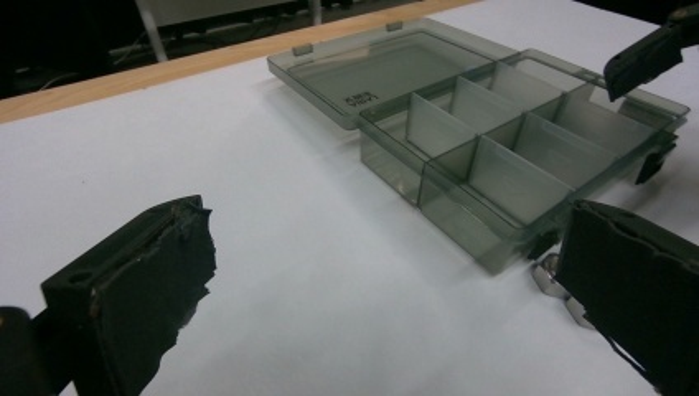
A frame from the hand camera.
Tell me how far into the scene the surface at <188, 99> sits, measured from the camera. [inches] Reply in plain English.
About 12.9 inches from the camera.
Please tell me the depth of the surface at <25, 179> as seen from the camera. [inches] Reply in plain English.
The surface at <25, 179> sits about 9.9 inches away.
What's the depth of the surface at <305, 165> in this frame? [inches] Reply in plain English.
Looks like 10.4 inches.
